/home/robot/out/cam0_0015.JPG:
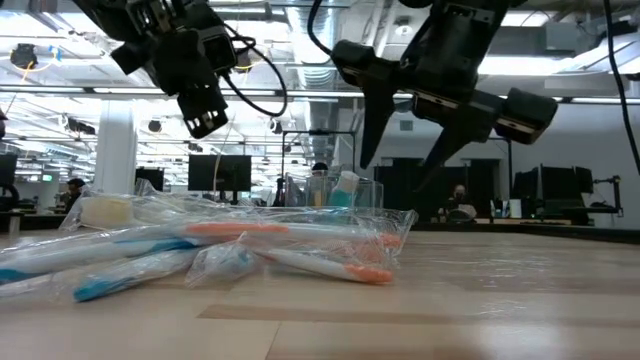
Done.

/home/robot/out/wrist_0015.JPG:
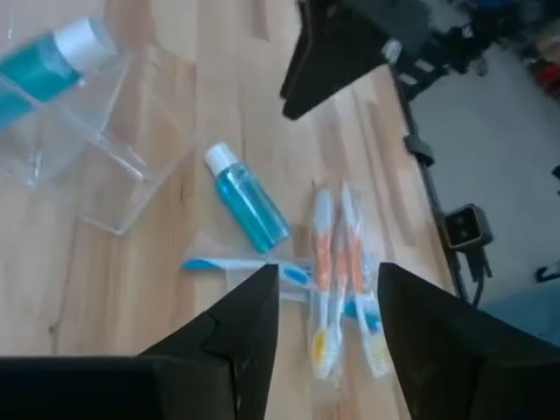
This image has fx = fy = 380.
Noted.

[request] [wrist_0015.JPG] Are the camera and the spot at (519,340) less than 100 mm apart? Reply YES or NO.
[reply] YES.
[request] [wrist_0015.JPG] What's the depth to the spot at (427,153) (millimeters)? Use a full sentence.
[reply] The range from the camera to the spot at (427,153) is 528 mm.
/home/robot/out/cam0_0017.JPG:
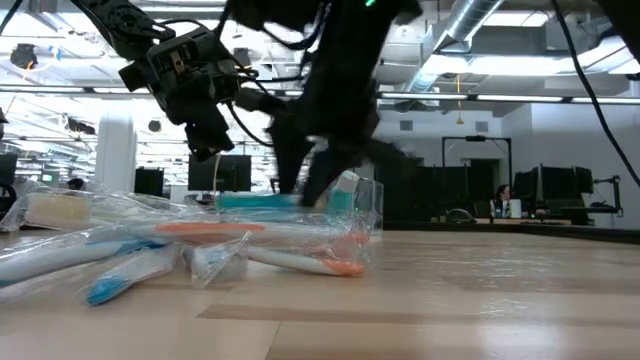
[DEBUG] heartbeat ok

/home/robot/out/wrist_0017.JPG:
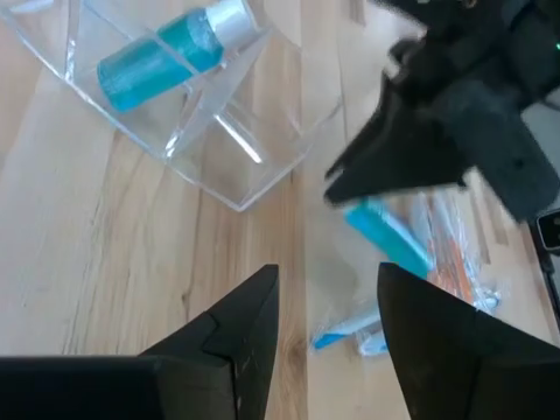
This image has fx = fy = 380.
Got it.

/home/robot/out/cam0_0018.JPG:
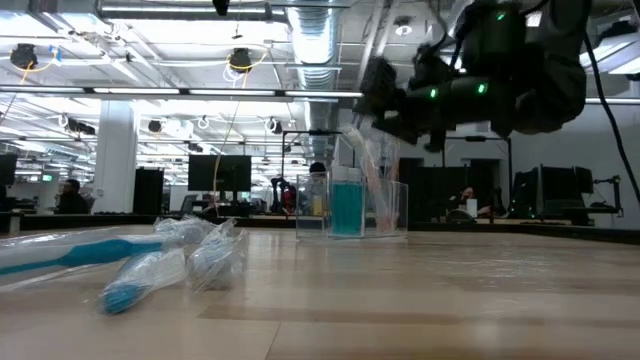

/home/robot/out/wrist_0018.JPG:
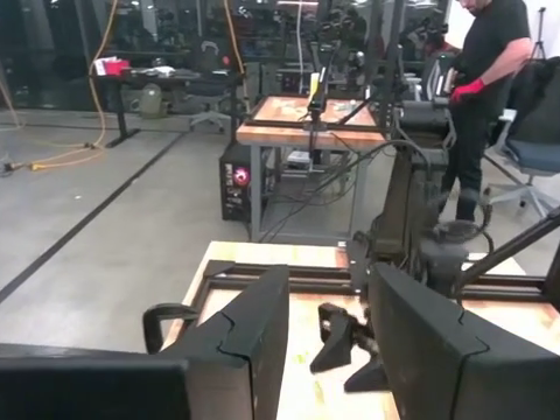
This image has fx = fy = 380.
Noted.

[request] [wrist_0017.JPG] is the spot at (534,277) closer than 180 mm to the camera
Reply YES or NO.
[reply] NO.
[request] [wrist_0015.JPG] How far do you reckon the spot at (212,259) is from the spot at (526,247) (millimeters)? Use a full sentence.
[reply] Between the spot at (212,259) and the spot at (526,247), the distance is 2959 mm.
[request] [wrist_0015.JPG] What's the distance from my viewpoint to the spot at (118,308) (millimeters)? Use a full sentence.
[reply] The camera is separated from the spot at (118,308) by 227 mm.
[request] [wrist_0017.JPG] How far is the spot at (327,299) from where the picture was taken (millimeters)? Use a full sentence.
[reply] The camera is separated from the spot at (327,299) by 256 mm.
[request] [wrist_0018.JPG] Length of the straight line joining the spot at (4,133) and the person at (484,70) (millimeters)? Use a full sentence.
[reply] The real-world distance between the spot at (4,133) and the person at (484,70) is approximately 4860 mm.
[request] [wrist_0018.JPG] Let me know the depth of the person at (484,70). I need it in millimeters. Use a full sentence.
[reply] The person at (484,70) lies at roughly 2066 mm from the camera.
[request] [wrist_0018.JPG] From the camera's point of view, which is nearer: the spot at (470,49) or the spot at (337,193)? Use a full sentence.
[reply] The nearer to the camera, of the spot at (470,49) and the spot at (337,193), is the spot at (470,49).
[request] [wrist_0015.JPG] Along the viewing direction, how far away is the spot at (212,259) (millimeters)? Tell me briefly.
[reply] The spot at (212,259) sits 274 mm from the camera.
